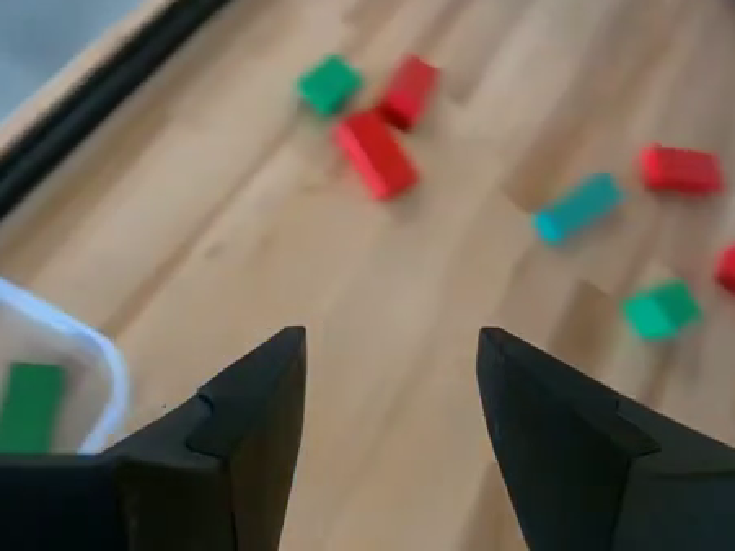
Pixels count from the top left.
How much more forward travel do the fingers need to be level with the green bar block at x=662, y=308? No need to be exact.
The green bar block at x=662, y=308 is 22 cm ahead.
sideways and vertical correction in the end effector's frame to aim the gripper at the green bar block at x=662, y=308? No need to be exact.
In the end effector's frame, pointing the fingers straight at the green bar block at x=662, y=308 calls for a shift of 20 cm right and 9 cm down.
